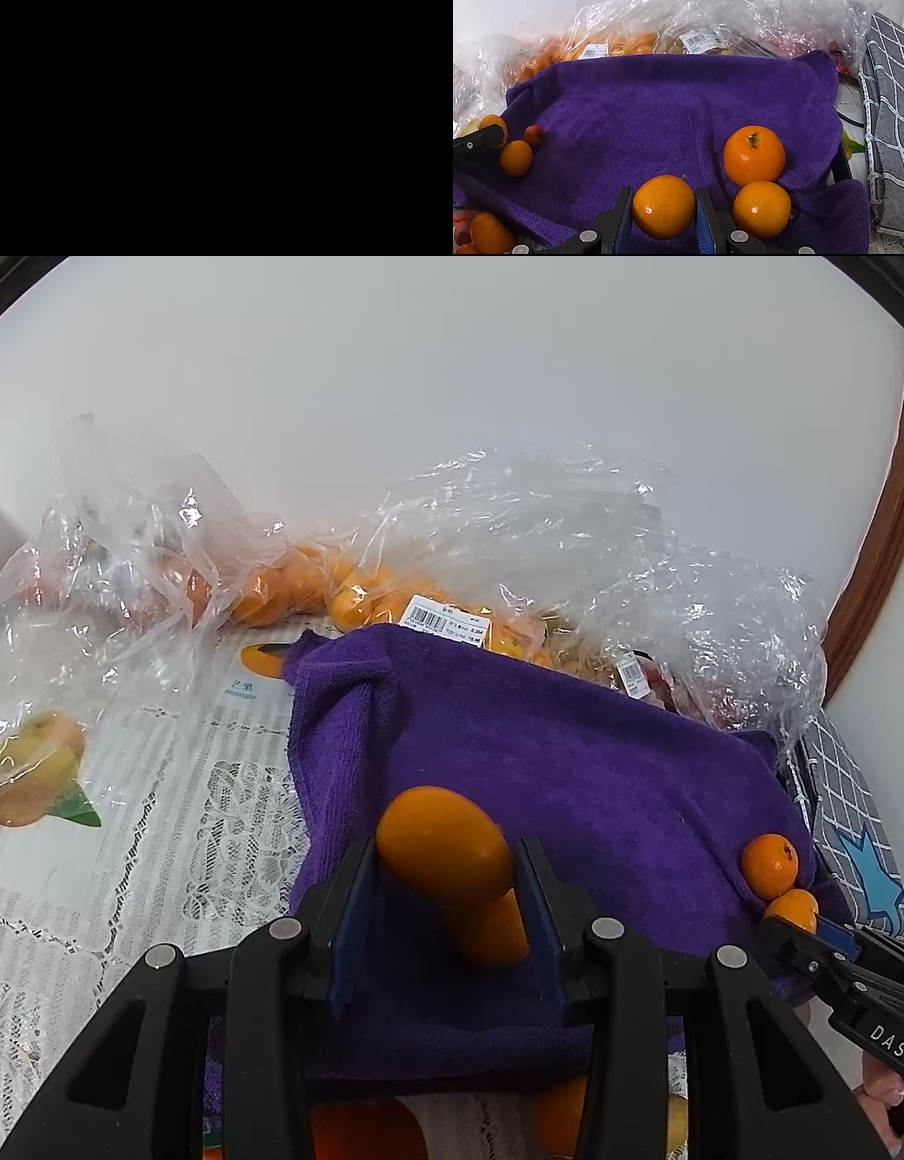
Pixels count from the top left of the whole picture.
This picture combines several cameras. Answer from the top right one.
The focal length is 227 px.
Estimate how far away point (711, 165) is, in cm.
16.3
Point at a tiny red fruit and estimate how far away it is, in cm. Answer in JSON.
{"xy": [534, 135], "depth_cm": 20.5}
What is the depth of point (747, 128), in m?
0.143
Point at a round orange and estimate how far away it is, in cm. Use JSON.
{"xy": [664, 206], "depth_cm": 10.0}
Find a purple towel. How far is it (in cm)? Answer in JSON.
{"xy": [659, 121], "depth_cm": 21.3}
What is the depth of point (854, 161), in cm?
14.6
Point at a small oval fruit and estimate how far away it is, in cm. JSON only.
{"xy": [515, 156], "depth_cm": 17.6}
